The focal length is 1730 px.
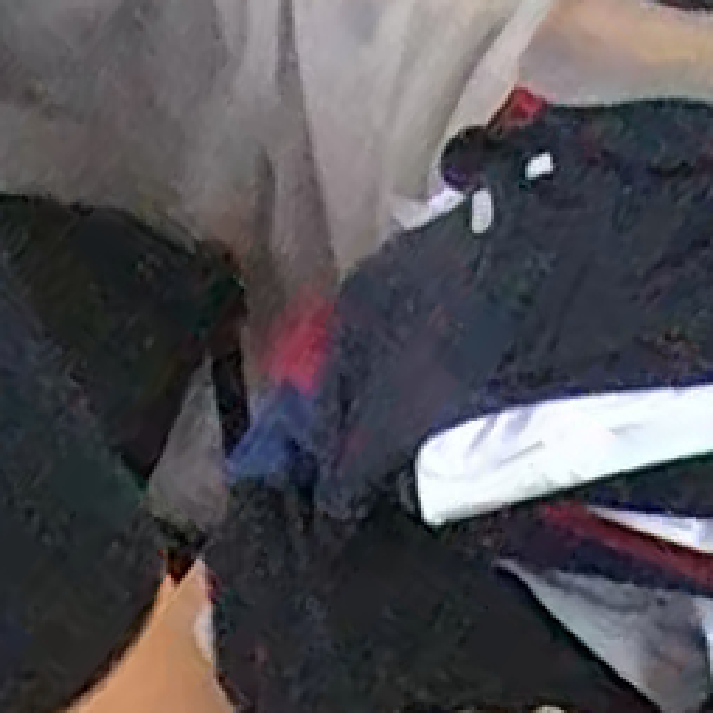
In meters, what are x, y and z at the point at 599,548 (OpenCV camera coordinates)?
(0.112, 0.088, 0.801)

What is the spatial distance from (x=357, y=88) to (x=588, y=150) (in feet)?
1.228

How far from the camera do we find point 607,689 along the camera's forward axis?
2.725ft

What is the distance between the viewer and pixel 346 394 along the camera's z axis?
87.9 centimetres

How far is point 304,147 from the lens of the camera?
1204 mm

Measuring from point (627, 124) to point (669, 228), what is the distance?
78mm

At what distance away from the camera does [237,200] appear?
1.278m

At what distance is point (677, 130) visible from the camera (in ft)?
2.628

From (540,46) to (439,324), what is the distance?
1.198 ft

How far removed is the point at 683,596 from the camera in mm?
772

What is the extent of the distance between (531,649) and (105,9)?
2.067 ft

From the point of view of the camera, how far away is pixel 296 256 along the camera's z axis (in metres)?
1.262

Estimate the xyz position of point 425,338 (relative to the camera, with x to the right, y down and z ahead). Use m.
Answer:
(0.033, -0.009, 0.829)

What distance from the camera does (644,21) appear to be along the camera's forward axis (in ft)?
3.512

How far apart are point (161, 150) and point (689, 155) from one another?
0.606 metres

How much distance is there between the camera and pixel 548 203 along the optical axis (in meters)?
0.793

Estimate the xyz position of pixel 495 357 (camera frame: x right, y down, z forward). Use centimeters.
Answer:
(6.4, 0.0, 79.0)

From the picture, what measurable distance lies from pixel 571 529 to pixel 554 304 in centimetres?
11.1
